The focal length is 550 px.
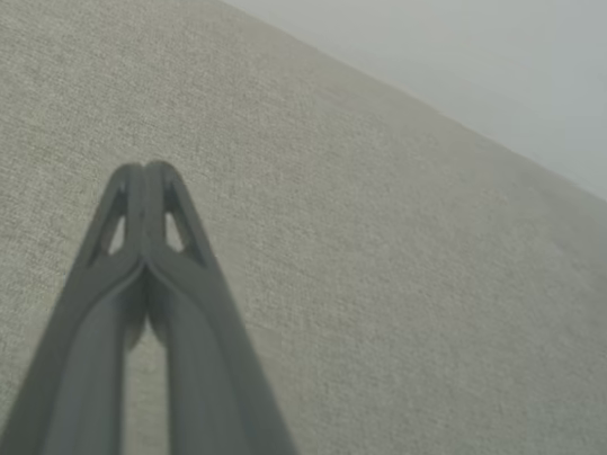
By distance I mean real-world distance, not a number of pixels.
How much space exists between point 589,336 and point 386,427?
194 mm

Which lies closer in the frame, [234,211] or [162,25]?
[234,211]

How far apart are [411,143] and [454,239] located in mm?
92

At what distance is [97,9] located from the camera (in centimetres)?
31.1

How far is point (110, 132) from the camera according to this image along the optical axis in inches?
9.73

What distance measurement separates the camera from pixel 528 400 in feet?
1.02

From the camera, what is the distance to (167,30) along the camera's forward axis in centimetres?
34.1

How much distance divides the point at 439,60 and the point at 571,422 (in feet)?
1.68

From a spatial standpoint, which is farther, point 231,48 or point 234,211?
point 231,48

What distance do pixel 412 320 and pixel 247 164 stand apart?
0.11m

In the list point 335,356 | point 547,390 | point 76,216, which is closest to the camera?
point 76,216

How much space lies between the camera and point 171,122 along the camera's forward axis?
0.28 meters

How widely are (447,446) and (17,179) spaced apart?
0.688 ft

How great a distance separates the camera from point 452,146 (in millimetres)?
468

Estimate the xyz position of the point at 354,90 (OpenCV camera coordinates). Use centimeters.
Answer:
(4.0, -10.8, 44.1)

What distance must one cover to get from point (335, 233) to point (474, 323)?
87mm

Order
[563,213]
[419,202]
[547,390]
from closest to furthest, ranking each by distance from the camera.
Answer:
[547,390] → [419,202] → [563,213]

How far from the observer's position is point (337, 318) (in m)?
0.27

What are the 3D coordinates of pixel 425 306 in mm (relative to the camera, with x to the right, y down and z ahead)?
(59, 38, 308)

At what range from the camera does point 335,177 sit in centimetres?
33.4

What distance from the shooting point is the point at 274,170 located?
0.30m

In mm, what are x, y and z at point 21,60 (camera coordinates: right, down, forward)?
(-135, -80, 240)

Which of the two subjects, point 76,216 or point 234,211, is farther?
point 234,211
